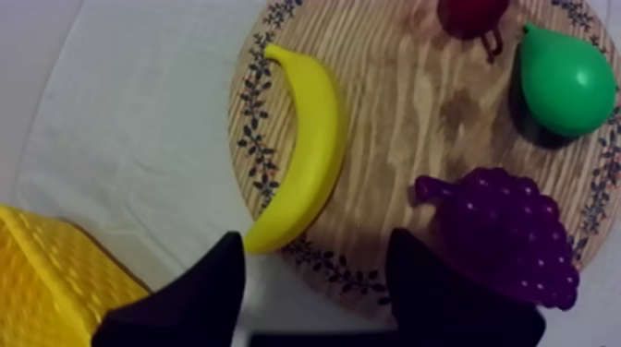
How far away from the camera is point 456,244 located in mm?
207

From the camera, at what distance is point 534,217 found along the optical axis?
0.612 ft

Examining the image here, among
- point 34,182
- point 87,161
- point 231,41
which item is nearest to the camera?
point 231,41

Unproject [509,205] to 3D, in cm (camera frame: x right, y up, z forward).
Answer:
(12.1, -1.8, 19.3)

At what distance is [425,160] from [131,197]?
27.6cm

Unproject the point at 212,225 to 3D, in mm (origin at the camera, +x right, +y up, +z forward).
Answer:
(-84, -43, 298)

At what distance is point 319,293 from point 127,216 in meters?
0.21

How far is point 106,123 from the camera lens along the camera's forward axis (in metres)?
0.35

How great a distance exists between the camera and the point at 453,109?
0.25m

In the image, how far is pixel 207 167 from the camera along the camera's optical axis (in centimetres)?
30.3

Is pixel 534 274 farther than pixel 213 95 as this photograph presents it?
No

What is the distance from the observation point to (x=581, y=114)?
17.9 cm

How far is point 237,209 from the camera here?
0.29 meters

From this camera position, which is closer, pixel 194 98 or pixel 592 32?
pixel 592 32

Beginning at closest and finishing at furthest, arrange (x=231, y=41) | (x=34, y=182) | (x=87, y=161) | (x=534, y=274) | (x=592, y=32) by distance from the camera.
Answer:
(x=534, y=274) < (x=592, y=32) < (x=231, y=41) < (x=87, y=161) < (x=34, y=182)

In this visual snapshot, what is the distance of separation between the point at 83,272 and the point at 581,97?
0.39 meters

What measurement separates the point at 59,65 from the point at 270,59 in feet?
1.09

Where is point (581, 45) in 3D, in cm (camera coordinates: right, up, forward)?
(18.2, 8.8, 17.6)

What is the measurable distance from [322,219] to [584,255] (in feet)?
0.68

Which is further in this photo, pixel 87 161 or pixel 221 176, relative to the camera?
pixel 87 161

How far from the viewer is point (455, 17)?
242 mm

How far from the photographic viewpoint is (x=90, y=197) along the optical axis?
34.6 centimetres

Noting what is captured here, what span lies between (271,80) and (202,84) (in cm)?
7.4
